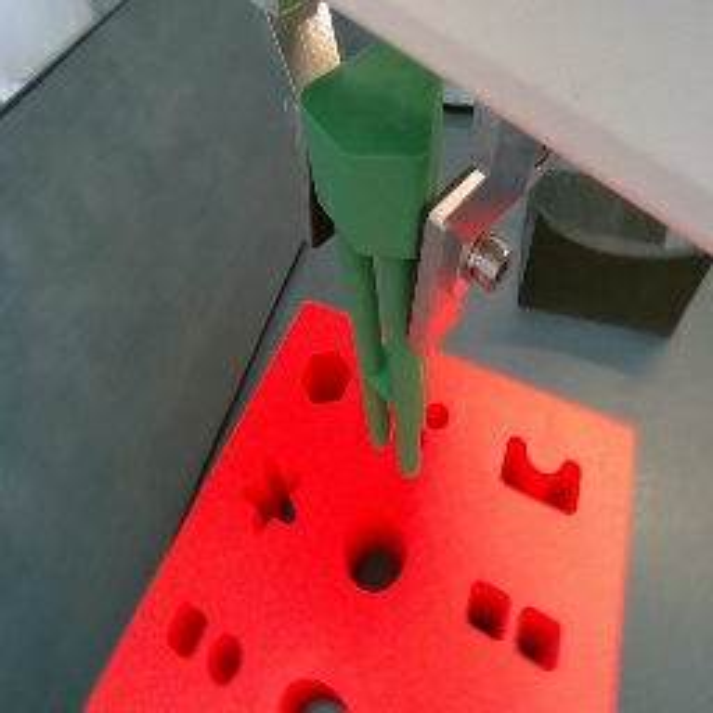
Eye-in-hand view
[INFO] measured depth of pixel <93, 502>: 0.273 m.
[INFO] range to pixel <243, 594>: 0.236 m.
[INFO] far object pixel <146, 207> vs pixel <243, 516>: Pixel <146, 207>.
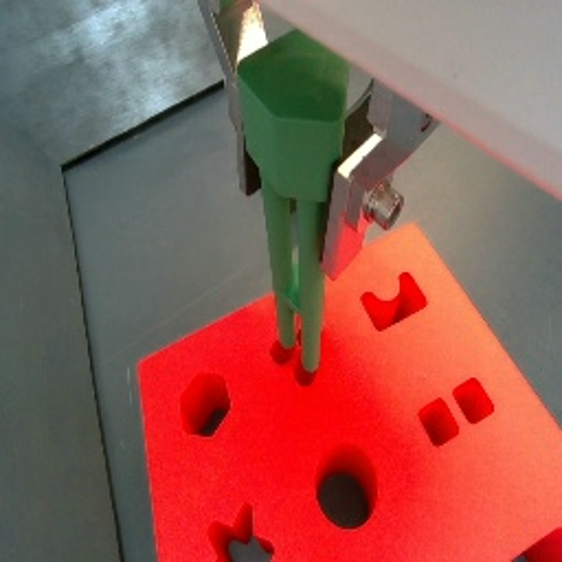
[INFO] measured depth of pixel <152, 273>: 0.352 m.
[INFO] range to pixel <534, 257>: 0.309 m.
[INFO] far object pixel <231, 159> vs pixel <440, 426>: Pixel <231, 159>.
